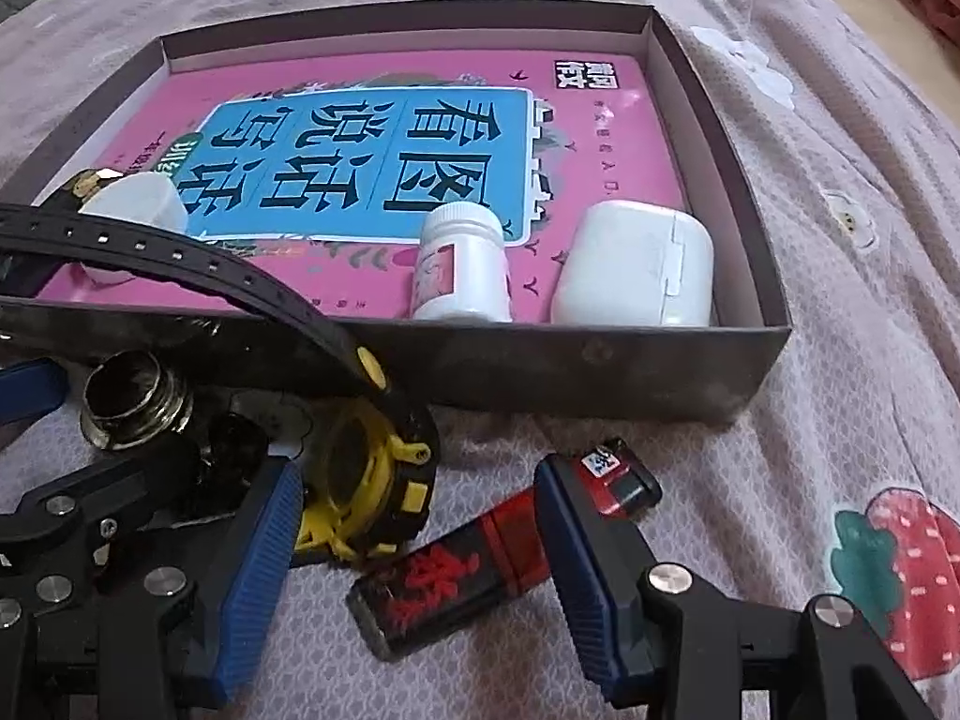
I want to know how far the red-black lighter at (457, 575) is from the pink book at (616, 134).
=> Best guess: 189 millimeters.
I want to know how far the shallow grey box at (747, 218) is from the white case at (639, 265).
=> Best guess: 43 millimeters.
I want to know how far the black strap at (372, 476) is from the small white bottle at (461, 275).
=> Best guess: 55 millimeters.
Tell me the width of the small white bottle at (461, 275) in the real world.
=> Roughly 25 millimeters.
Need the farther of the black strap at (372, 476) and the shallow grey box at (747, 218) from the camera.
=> That would be the shallow grey box.
